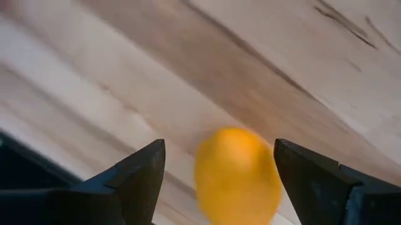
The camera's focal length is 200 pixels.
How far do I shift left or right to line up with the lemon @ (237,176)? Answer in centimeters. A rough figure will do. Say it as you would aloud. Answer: Right one centimetre.
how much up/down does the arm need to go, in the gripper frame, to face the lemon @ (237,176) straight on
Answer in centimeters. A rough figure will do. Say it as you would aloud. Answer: Down two centimetres.
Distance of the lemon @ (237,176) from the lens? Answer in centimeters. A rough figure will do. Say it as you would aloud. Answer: Twelve centimetres.
